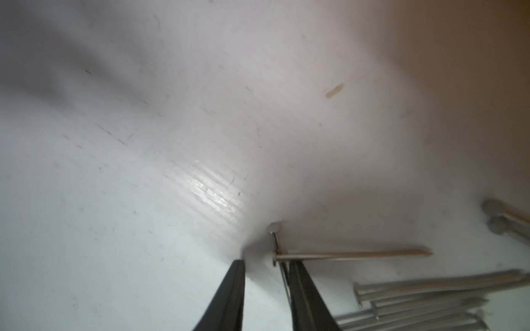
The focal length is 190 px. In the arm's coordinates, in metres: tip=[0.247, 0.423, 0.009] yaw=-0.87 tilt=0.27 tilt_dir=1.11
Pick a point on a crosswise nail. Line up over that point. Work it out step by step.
Crosswise nail: pixel (353, 255)
Where the gripper would land: (266, 269)
Offset right in the image ≈ 0.039 m
Offset up in the image ≈ 0.014 m
Image right, in the arm's axes = (cos(yaw), sin(yaw)) = (cos(-0.87), sin(-0.87)) = (0.645, -0.764)
Image up, in the arm's axes = (-sin(yaw), cos(yaw)) = (0.764, 0.645)
Move = offset right × image right + offset up × image up = 0.039 × (0.645, -0.764) + 0.014 × (0.764, 0.645) = (0.036, -0.021) m
New position = tip + move = (0.247, 0.423) + (0.036, -0.021) = (0.283, 0.402) m
Distance to move = √(0.036² + (-0.021)²) = 0.042 m
Lined up already (within 0.02 m)? 0.042 ≥ 0.02, so no
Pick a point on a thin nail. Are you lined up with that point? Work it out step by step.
Thin nail: pixel (274, 228)
Where the gripper would land: (266, 269)
Offset right in the image ≈ 0.004 m
Offset up in the image ≈ 0.024 m
Image right, in the arm's axes = (cos(yaw), sin(yaw)) = (cos(-0.87), sin(-0.87)) = (0.645, -0.764)
Image up, in the arm's axes = (-sin(yaw), cos(yaw)) = (0.764, 0.645)
Move = offset right × image right + offset up × image up = 0.004 × (0.645, -0.764) + 0.024 × (0.764, 0.645) = (0.021, 0.012) m
New position = tip + move = (0.247, 0.423) + (0.021, 0.012) = (0.268, 0.435) m
Distance to move = √(0.021² + 0.012²) = 0.024 m
Lined up (within 0.02 m)? 0.024 ≥ 0.02, so no
